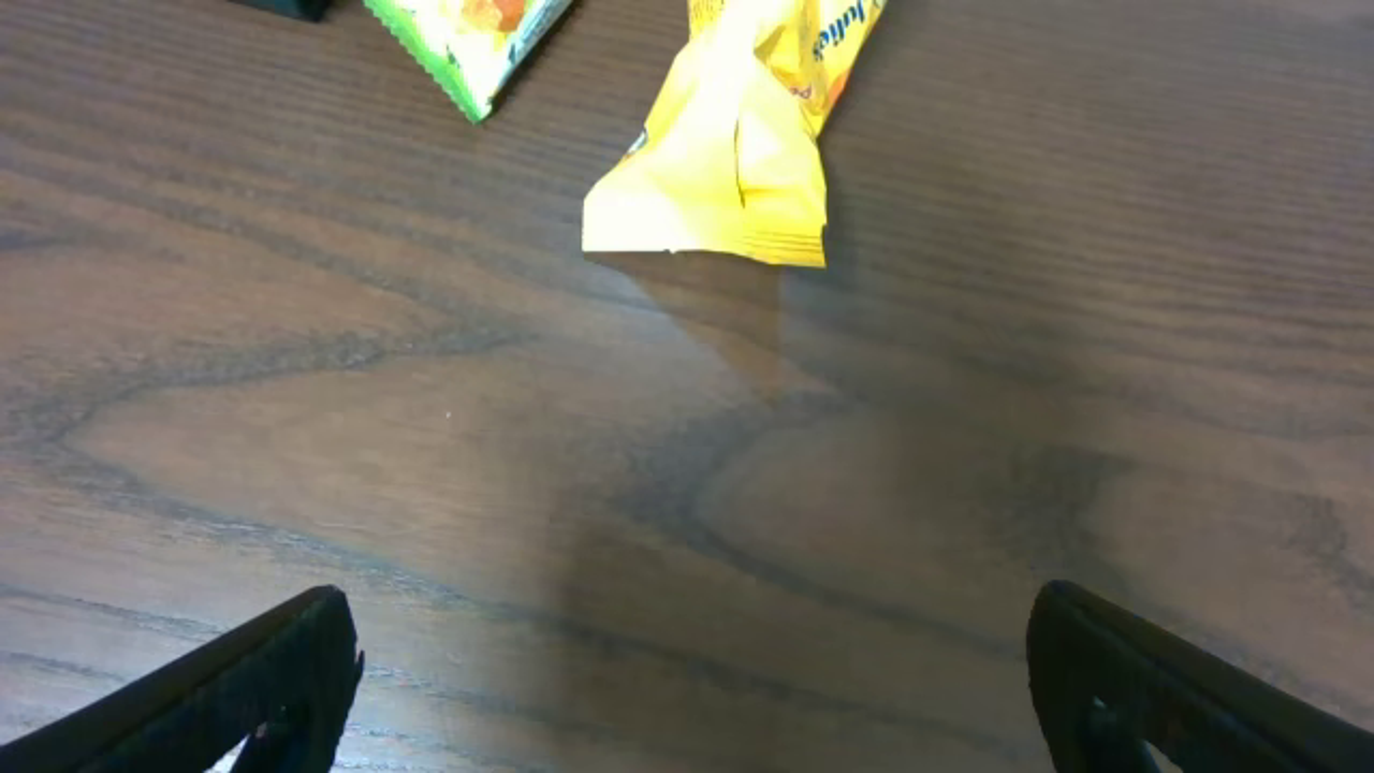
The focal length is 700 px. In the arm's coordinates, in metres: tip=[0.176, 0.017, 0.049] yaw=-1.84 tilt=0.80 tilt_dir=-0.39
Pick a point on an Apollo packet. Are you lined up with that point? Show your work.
Apollo packet: pixel (469, 39)
Going straight down, the gripper lands at: (647, 642)
Gap right in the image ≈ -0.051 m
Gap up in the image ≈ 0.148 m
Image right, in the arm's axes = (cos(yaw), sin(yaw)) = (cos(-1.84), sin(-1.84)) = (-0.266, -0.964)
Image up, in the arm's axes = (-sin(yaw), cos(yaw)) = (0.964, -0.266)
Move = gap right · image right + gap up · image up = -0.051 · (-0.266, -0.964) + 0.148 · (0.964, -0.266) = (0.156, 0.010) m
Goal = tip + move = (0.176, 0.017) + (0.156, 0.010) = (0.332, 0.027) m
Length of the move = √(0.156² + 0.010²) = 0.156 m
Lined up (within 0.02 m)? 0.156 ≥ 0.02, so no
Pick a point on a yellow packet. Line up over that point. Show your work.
Yellow packet: pixel (713, 185)
Going straight down, the gripper lands at: (647, 642)
Gap right in the image ≈ 0.011 m
Gap up in the image ≈ 0.098 m
Image right, in the arm's axes = (cos(yaw), sin(yaw)) = (cos(-1.84), sin(-1.84)) = (-0.266, -0.964)
Image up, in the arm's axes = (-sin(yaw), cos(yaw)) = (0.964, -0.266)
Move = gap right · image right + gap up · image up = 0.011 · (-0.266, -0.964) + 0.098 · (0.964, -0.266) = (0.092, -0.037) m
Goal = tip + move = (0.176, 0.017) + (0.092, -0.037) = (0.268, -0.020) m
Length of the move = √(0.092² + (-0.037)²) = 0.099 m
Already lined up (within 0.02 m)? 0.099 ≥ 0.02, so no
